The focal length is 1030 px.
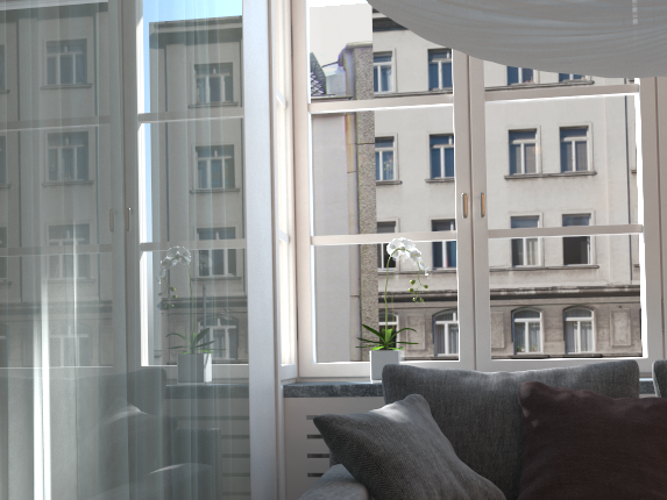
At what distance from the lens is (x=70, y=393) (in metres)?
1.64

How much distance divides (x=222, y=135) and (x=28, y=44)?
133 cm

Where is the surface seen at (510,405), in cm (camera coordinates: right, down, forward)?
(56, 49, 328)

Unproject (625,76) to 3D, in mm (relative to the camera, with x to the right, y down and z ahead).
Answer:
(570, -338, 2083)

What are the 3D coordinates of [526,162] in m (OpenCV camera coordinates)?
(10.86, -4.90, 59.32)

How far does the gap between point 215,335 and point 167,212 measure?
20.7 inches

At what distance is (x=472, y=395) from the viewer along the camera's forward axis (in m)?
3.31

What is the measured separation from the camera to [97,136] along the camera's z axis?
1830mm

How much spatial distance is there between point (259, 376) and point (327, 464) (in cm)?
60

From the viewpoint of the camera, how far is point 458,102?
406cm

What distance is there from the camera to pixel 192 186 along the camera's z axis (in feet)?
8.21

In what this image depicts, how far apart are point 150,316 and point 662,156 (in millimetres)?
2491

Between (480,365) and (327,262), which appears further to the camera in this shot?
(327,262)

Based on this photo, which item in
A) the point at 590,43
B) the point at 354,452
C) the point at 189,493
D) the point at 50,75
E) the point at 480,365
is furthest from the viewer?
the point at 480,365

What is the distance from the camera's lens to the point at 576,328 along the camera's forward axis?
5731 centimetres

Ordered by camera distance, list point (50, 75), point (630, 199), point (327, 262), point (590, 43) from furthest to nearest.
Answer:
point (327, 262) → point (630, 199) → point (590, 43) → point (50, 75)

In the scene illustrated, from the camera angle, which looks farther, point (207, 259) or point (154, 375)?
point (207, 259)

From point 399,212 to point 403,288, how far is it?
181 inches

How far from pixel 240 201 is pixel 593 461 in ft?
4.23

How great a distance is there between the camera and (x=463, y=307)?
157 inches

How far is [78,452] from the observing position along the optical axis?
167 centimetres

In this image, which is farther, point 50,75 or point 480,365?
point 480,365

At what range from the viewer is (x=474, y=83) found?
160 inches
